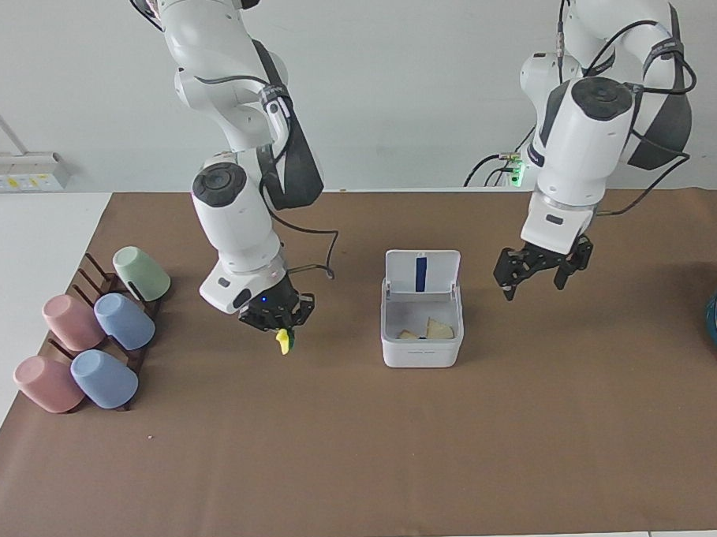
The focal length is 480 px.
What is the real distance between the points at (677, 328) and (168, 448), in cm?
102.5
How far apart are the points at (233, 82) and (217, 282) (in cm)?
31.2
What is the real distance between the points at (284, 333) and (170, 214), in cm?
55.9
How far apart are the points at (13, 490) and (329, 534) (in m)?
0.537
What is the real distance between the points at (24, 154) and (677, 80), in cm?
219.4
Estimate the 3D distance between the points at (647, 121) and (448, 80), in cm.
121.7
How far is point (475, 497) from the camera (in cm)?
82.0
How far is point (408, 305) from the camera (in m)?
1.021
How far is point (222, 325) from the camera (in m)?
1.003
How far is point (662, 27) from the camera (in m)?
0.657
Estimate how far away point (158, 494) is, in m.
0.810
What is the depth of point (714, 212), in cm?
122.0
